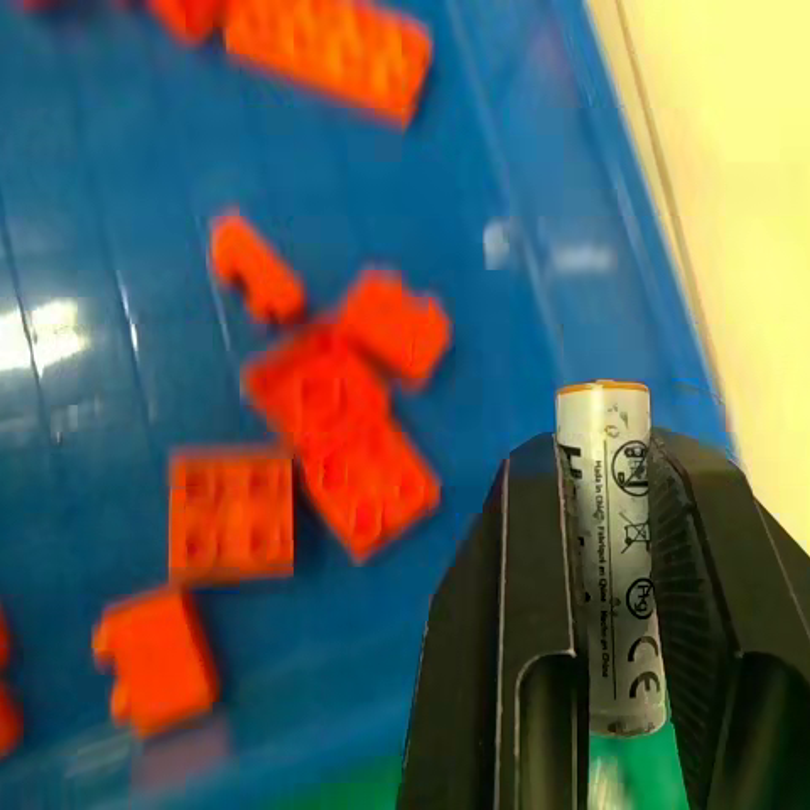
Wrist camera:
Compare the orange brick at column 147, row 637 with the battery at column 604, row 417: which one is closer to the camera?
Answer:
The battery.
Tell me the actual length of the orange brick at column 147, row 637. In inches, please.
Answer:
1.3 in.
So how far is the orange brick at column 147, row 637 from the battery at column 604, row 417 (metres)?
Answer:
0.134 m.
